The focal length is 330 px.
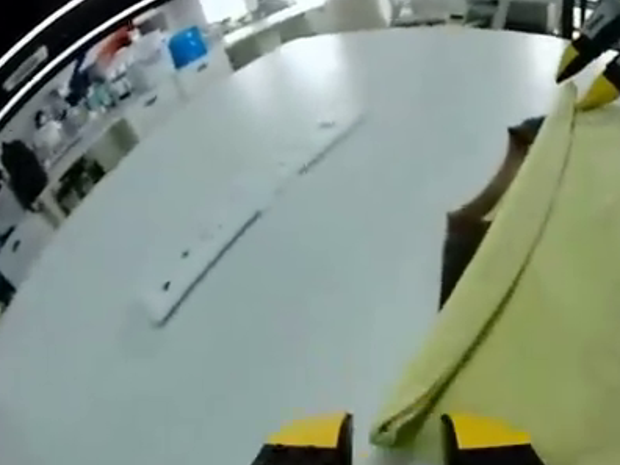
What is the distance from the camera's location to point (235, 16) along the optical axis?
13.902 ft

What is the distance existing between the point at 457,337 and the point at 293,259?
0.423 feet

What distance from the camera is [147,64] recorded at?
1.788 meters

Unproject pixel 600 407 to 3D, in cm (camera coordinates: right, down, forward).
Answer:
(12.1, 7.4, 8.6)

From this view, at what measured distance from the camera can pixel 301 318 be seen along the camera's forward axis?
195mm

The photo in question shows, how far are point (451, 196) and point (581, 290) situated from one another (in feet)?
0.368

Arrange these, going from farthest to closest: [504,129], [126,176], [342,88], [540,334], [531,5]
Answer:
[531,5], [126,176], [342,88], [504,129], [540,334]

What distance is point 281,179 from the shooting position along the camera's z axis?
317 mm

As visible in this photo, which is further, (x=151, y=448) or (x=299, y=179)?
(x=299, y=179)

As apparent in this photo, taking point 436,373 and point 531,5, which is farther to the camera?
point 531,5

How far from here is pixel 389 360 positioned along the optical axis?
0.154 meters

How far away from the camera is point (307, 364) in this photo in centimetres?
17.2

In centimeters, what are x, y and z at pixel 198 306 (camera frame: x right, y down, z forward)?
(-8.8, 5.2, 24.1)

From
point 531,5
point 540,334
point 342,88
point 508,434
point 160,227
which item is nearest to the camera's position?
point 508,434

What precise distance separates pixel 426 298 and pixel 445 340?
0.128ft

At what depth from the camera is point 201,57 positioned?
77.74 inches

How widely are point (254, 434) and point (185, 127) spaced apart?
612 millimetres

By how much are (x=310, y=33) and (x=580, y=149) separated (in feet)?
9.244

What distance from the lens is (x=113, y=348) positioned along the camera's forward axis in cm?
25.4

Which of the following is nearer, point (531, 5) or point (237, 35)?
point (531, 5)

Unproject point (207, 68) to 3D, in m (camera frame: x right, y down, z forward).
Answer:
(-0.750, -1.104, 1.992)

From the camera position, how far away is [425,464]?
0.365 feet

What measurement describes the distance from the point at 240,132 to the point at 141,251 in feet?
0.712
